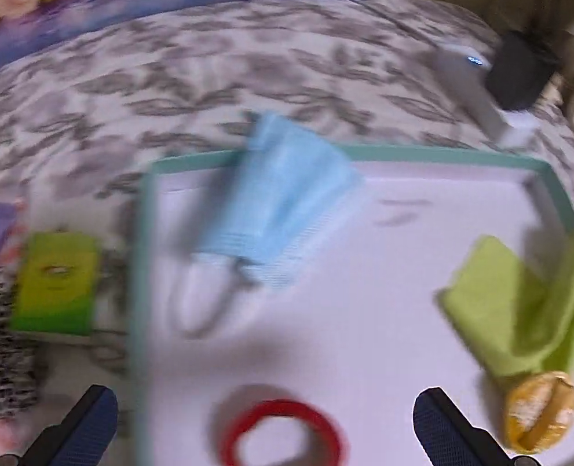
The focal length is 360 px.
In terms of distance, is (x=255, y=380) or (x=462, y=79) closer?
(x=255, y=380)

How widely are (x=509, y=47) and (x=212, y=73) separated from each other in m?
0.25

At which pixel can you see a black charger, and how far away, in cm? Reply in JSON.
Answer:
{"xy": [517, 68], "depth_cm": 21.5}

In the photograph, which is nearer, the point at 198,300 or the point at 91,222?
the point at 198,300

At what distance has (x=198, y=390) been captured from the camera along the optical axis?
16.3 cm

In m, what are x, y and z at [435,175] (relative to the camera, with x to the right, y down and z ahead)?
(0.103, -0.042, 0.232)

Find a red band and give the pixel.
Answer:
[285,450]

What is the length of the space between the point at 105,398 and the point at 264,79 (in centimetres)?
26.9

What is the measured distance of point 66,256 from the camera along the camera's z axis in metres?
0.17

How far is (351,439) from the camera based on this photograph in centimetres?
15.4

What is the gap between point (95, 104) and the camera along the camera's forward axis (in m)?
0.27

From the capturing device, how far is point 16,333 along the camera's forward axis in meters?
0.14

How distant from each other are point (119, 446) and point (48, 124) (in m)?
0.28

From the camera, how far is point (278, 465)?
0.481 ft

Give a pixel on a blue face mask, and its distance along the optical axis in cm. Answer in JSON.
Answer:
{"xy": [285, 201], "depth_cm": 17.0}

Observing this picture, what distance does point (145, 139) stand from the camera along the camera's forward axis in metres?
0.25

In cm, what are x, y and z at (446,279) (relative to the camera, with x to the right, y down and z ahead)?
(9.7, 2.6, 19.8)

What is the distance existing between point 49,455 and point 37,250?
0.15 meters

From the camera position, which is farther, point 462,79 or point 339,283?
point 462,79

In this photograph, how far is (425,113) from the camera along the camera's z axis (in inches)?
10.77

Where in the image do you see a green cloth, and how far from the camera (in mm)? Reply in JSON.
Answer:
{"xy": [529, 305], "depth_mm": 189}
